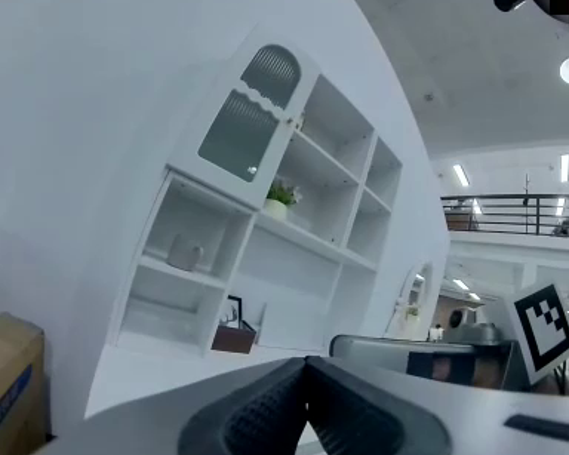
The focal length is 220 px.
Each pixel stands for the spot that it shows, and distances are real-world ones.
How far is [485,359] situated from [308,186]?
40.06 inches

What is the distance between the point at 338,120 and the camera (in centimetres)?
102.8

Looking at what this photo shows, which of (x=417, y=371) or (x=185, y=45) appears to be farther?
(x=185, y=45)

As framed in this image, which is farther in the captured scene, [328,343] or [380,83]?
[380,83]

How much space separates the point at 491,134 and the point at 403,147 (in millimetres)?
4829

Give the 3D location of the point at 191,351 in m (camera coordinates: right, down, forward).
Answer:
(-0.296, 0.387, 0.619)

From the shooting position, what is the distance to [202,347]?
64.0 cm

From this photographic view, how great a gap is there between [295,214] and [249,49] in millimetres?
692

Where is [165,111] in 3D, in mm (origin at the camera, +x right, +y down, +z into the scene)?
(-443, -431, 738)

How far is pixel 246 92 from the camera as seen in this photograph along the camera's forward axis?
25.74 inches

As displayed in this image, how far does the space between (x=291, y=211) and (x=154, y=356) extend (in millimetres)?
776

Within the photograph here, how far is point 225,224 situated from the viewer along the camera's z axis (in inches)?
34.54

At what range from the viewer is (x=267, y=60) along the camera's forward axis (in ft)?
2.27

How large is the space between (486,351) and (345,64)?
5.312ft

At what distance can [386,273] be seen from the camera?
4.875ft

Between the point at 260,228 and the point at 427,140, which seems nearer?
the point at 260,228

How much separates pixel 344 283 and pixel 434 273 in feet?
4.86

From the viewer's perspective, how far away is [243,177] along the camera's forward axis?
2.169 ft

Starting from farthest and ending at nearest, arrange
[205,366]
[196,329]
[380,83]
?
[380,83] > [196,329] > [205,366]

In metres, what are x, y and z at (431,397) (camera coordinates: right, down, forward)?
(0.050, 0.058, 0.055)

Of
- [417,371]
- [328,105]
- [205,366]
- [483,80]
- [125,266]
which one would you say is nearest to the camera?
[417,371]

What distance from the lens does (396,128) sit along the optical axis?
154.6 centimetres

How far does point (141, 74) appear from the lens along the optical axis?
0.68 metres
